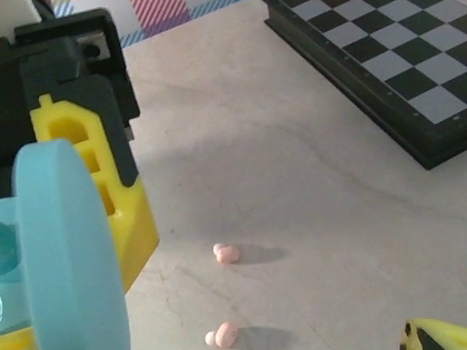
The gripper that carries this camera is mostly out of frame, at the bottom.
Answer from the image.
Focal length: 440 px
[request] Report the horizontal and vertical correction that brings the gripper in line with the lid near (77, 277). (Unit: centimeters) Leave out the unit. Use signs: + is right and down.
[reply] [-3.0, -2.1]
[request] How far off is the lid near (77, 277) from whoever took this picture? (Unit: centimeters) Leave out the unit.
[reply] 8.0
